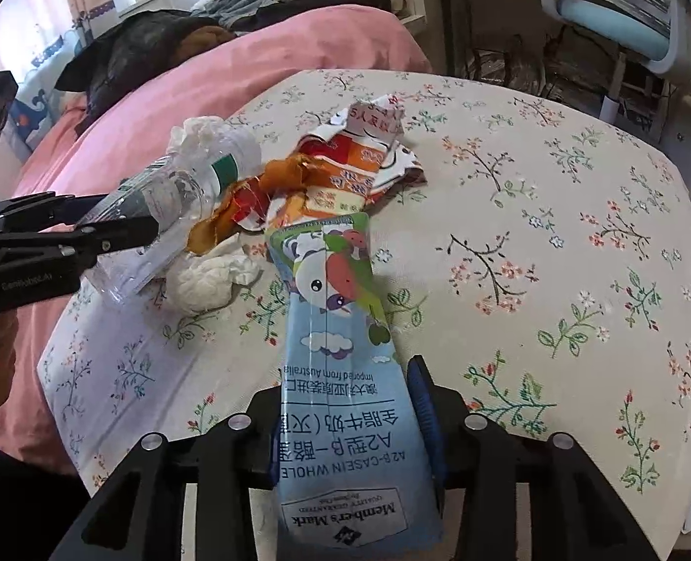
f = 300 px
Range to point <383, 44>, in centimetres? Roughly 44.3 cm.
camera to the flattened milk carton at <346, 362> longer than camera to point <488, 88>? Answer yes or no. No.
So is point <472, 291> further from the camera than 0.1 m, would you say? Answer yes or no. Yes.
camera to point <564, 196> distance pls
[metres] Roughly 0.159 m.
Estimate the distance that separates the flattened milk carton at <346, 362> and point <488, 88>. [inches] Roughly 12.2 in.
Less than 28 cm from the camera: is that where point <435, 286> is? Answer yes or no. Yes.
